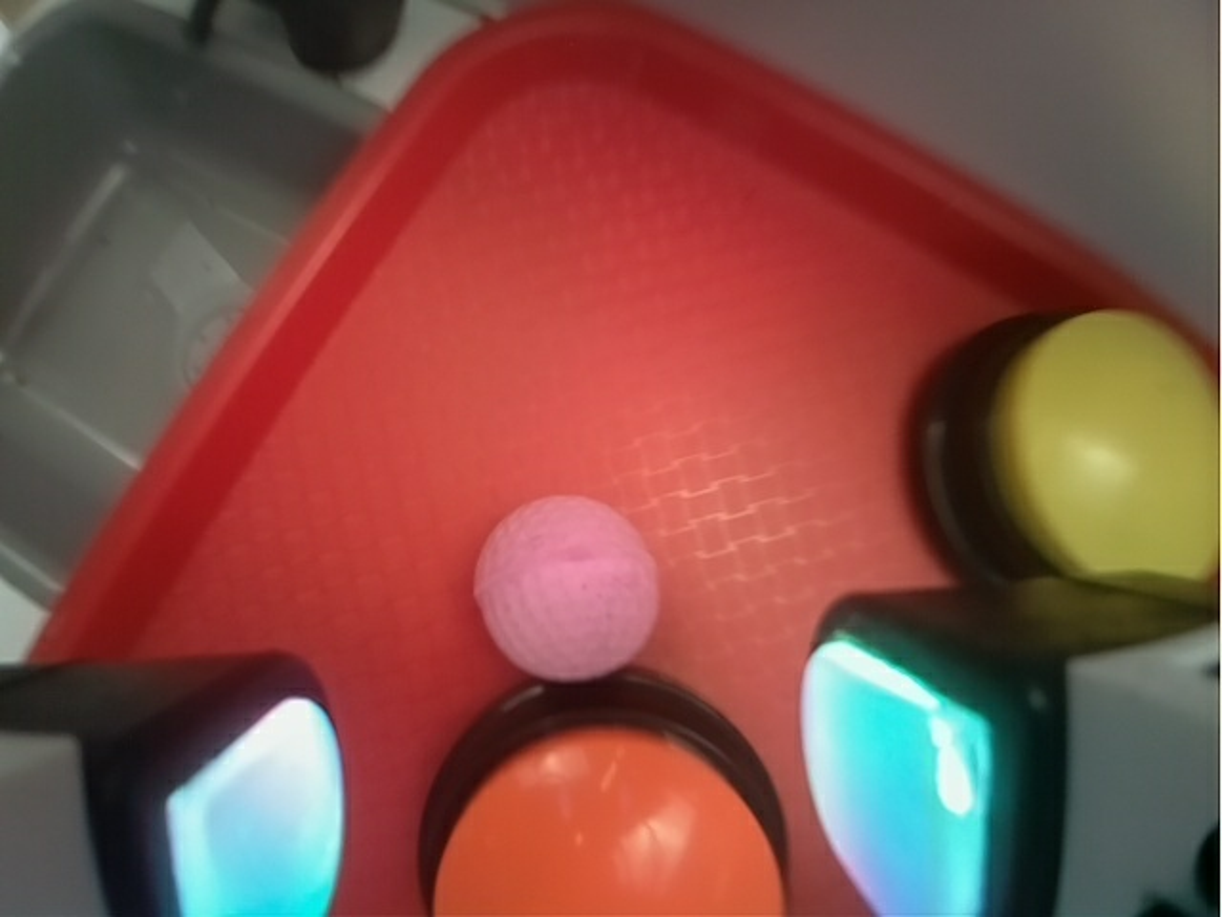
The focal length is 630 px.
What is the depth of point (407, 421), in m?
0.170
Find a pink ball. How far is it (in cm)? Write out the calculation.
Position in the image: (566, 572)
Edge pixels: (567, 497), (567, 681)
Size in the image = 681 - 497 = 184 px
Actual size ≈ 3.9 cm
Distance = focal length × actual size / size in the image = 630 × 3.9 / 184 = 13.4 cm
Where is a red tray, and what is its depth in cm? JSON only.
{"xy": [617, 268], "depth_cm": 17.9}
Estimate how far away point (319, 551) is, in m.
0.163
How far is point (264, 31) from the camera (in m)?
0.198
